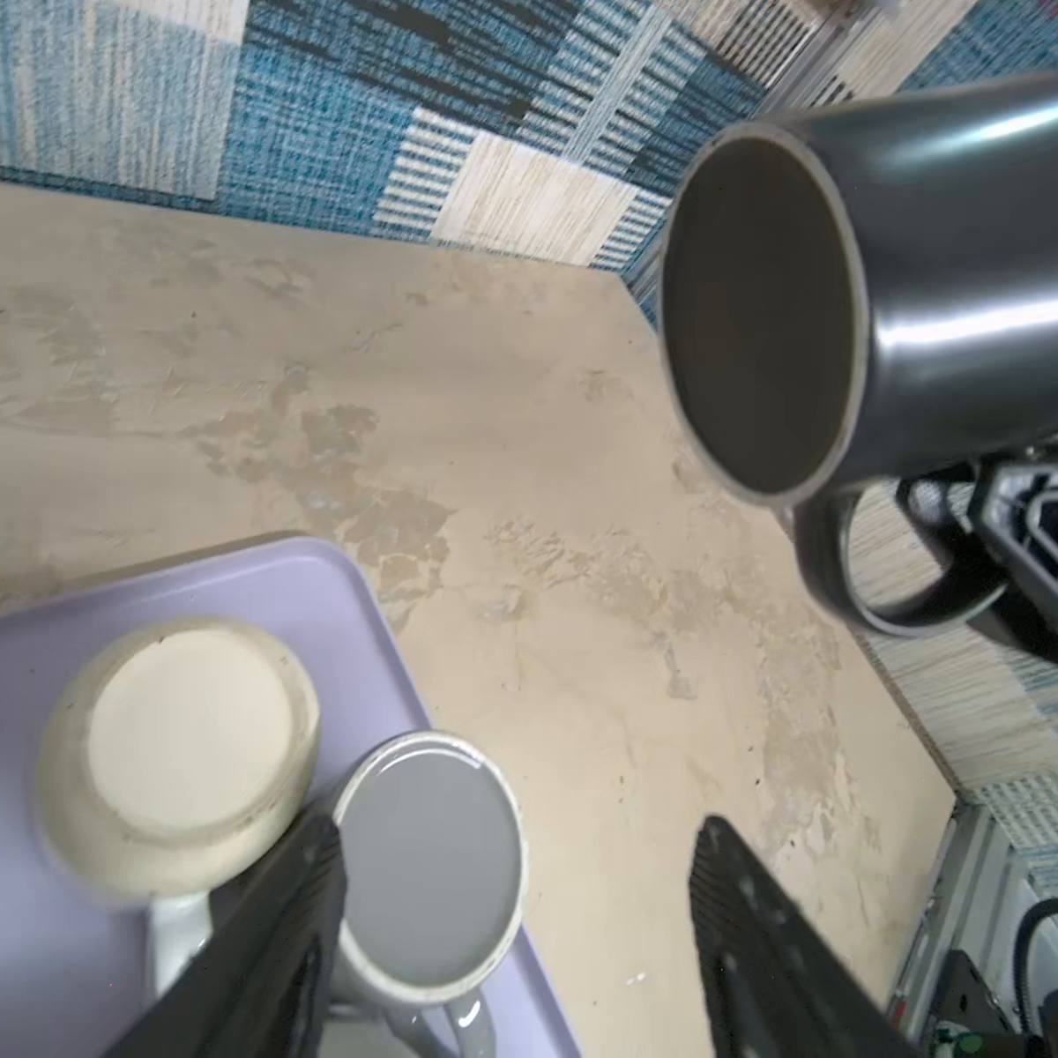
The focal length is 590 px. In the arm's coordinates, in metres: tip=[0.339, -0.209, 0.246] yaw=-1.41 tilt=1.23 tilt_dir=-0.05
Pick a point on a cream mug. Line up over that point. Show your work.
Cream mug: pixel (179, 733)
Where the gripper would land: (231, 979)
Gap right in the image: about -0.050 m
Gap up in the image: about 0.052 m
Image right, in the arm's axes = (cos(yaw), sin(yaw)) = (cos(-1.41), sin(-1.41)) = (0.160, -0.987)
Image up, in the arm's axes = (-sin(yaw), cos(yaw)) = (0.987, 0.160)
Move = gap right * image right + gap up * image up = -0.050 * (0.160, -0.987) + 0.052 * (0.987, 0.160) = (0.043, 0.058) m
New position = tip + move = (0.339, -0.209) + (0.043, 0.058) = (0.382, -0.151) m
Distance to move = sqrt(0.043^2 + 0.058^2) = 0.072 m
Already lined up (within 0.02 m)? 0.072 >= 0.02, so no
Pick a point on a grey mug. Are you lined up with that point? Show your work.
Grey mug: pixel (430, 871)
Where the gripper would land: (231, 979)
Gap right in the image: about 0.035 m
Gap up in the image: about 0.021 m
Image right, in the arm's axes = (cos(yaw), sin(yaw)) = (cos(-1.41), sin(-1.41)) = (0.160, -0.987)
Image up, in the arm's axes = (-sin(yaw), cos(yaw)) = (0.987, 0.160)
Move = gap right * image right + gap up * image up = 0.035 * (0.160, -0.987) + 0.021 * (0.987, 0.160) = (0.026, -0.031) m
New position = tip + move = (0.339, -0.209) + (0.026, -0.031) = (0.365, -0.240) m
Distance to move = sqrt(0.026^2 + (-0.031)^2) = 0.040 m
Lined up (within 0.02 m)? 0.040 >= 0.02, so no
